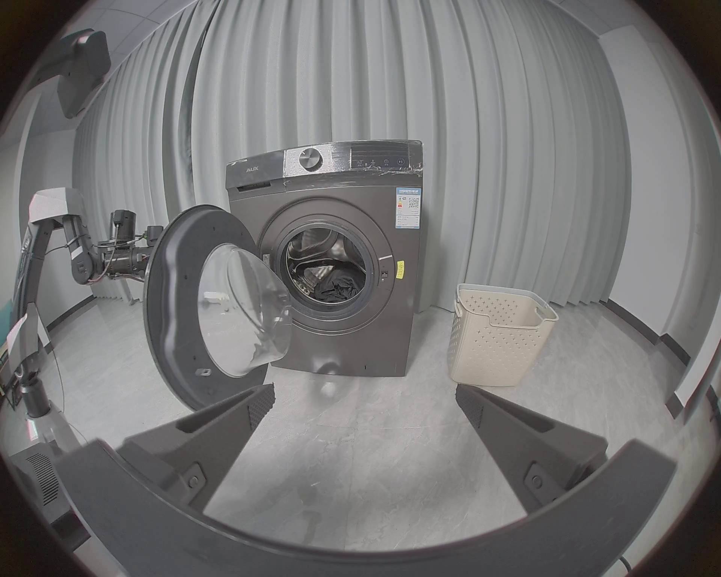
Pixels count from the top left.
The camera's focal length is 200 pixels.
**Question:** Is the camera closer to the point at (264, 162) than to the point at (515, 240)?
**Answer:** Yes

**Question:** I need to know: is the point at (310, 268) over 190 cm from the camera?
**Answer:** No

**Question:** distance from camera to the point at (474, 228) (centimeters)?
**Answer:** Around 103.0 cm

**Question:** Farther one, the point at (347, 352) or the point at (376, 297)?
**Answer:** The point at (347, 352)

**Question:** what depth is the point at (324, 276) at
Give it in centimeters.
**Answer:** Around 91.3 cm

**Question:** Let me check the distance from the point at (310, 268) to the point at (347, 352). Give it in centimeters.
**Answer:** Around 43.5 cm

